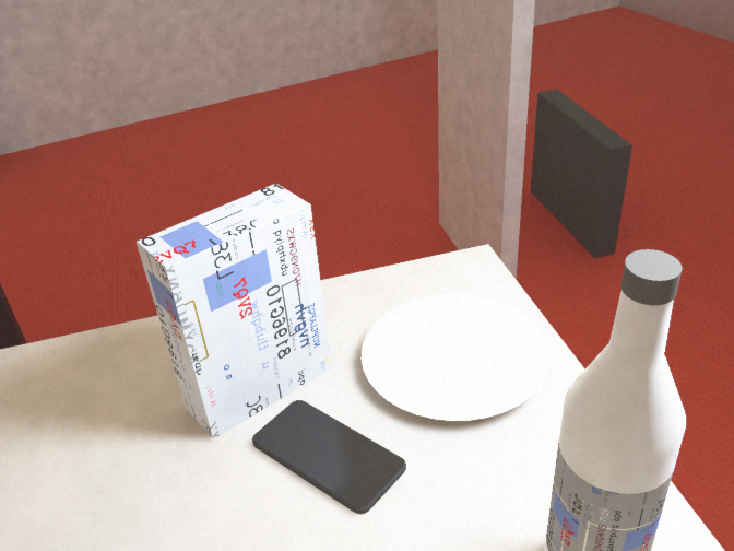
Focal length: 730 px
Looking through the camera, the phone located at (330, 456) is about 0.680 m away.
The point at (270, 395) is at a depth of 0.742 m.
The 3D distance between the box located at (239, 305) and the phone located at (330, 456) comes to 0.163 m.
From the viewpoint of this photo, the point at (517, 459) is 0.671 m away.
